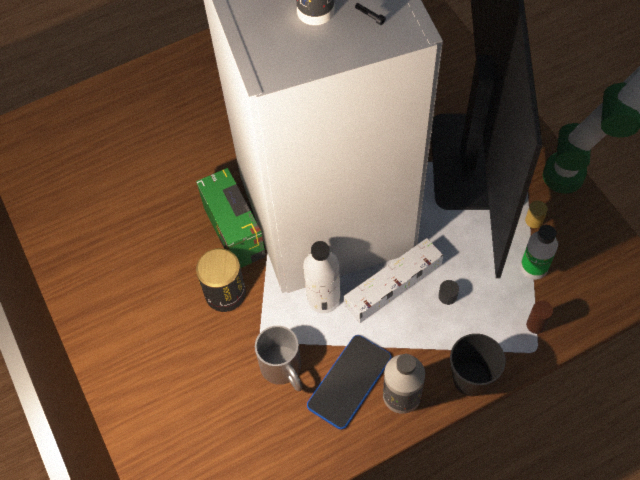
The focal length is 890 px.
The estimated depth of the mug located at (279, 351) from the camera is 155 cm.
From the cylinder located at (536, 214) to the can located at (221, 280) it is 58 cm.
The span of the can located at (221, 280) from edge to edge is 7 cm.
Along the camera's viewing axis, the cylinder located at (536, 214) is 162 cm out.
